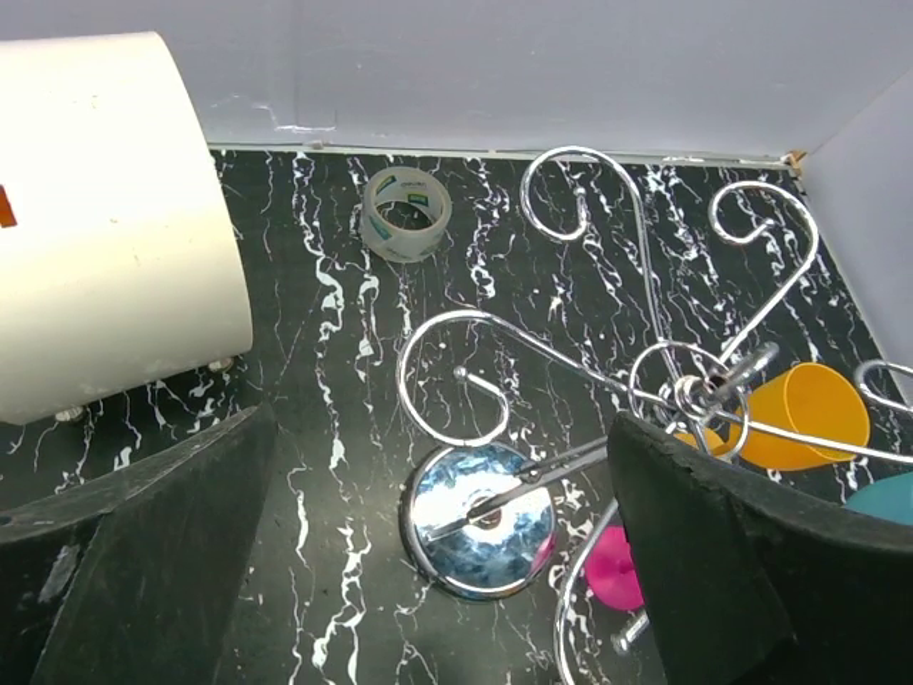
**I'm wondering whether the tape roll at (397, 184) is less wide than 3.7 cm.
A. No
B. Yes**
A

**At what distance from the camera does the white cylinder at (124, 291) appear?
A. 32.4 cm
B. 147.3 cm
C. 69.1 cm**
A

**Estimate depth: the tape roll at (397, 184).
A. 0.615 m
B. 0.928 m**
A

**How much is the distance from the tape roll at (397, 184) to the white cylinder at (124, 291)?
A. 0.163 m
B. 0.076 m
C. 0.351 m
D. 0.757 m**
C

